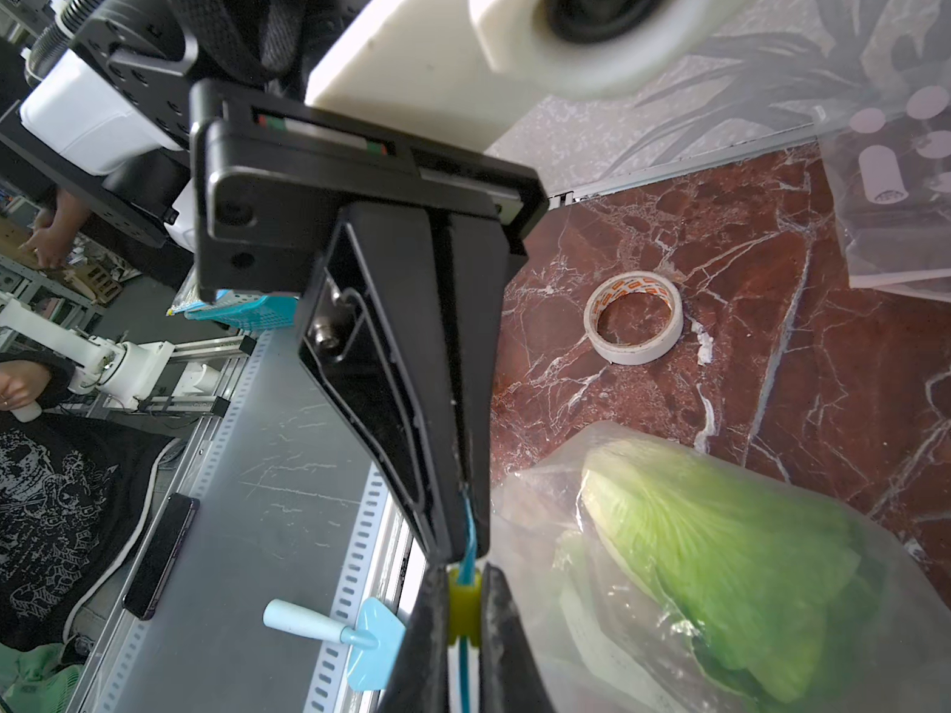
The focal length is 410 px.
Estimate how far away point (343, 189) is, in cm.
9.2
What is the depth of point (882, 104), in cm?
38.1
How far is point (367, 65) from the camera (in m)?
0.090
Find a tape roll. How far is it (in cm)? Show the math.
Position in the image: (637, 281)
Opposite edges: (633, 271), (633, 364)
Apparent span = 364 - 271 = 93 px
True span ≈ 9.7 cm
Distance from the camera = focal length · true span / apparent span = 410 · 9.7 / 93 = 42.8 cm
